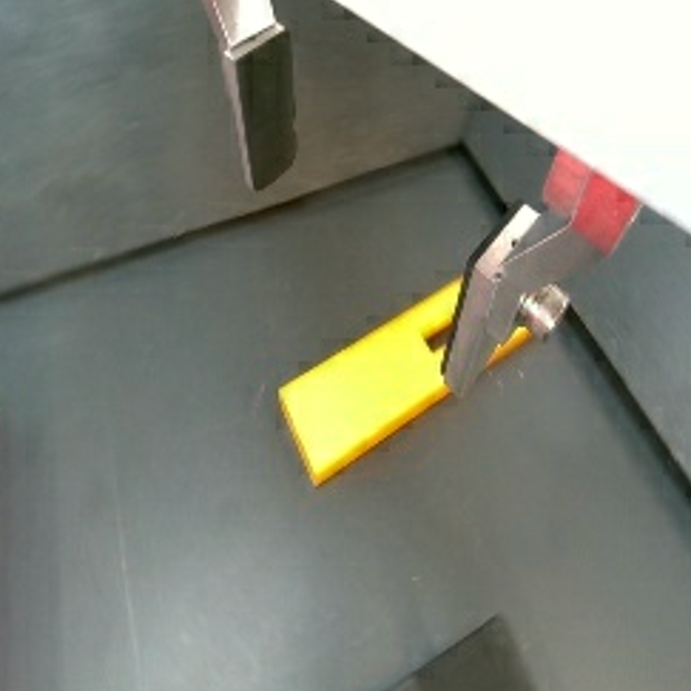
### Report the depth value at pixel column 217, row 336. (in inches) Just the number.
9.5

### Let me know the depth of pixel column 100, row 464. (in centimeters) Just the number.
20.8

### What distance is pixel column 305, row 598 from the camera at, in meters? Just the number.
0.189

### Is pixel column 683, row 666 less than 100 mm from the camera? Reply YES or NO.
NO.

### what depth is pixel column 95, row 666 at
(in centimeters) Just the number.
17.3

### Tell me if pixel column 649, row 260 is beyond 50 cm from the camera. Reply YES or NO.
NO.

